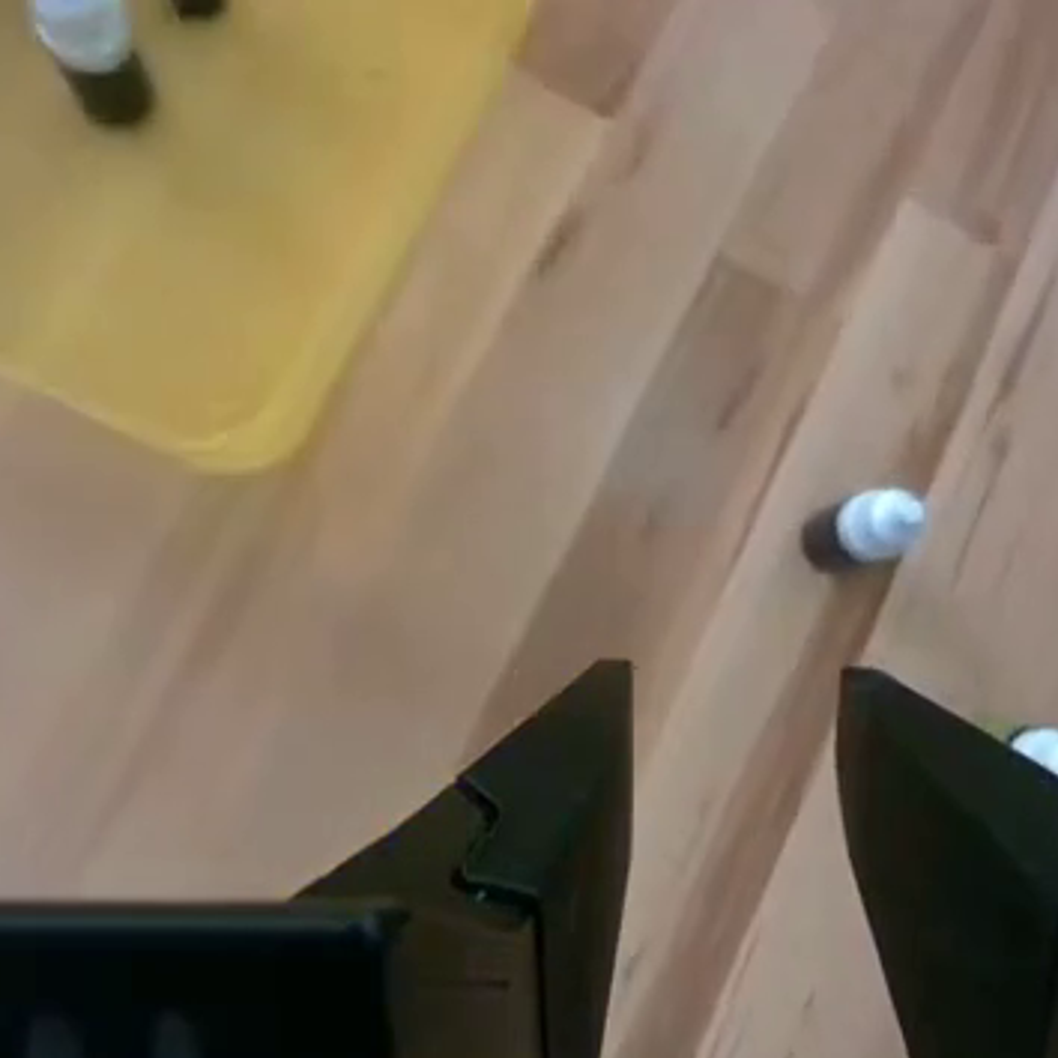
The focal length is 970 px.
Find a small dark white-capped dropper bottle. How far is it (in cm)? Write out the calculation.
Pixel: (97, 73)
Edge pixels: (60, 71), (133, 45)
Apparent size = √((133 - 60)² + (71 - 45)²) = 77 px
Actual size ≈ 1.7 cm
Distance = focal length · actual size / apparent size = 970 · 1.7 / 77 = 21.4 cm
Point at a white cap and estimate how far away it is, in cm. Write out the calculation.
Pixel: (880, 518)
Edge pixels: (838, 524), (922, 524)
Apparent size = 922 - 838 = 84 px
Actual size ≈ 2.1 cm
Distance = focal length · actual size / apparent size = 970 · 2.1 / 84 = 24.2 cm
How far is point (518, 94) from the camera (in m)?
0.27
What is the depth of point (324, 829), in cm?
23.1
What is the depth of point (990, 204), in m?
0.31
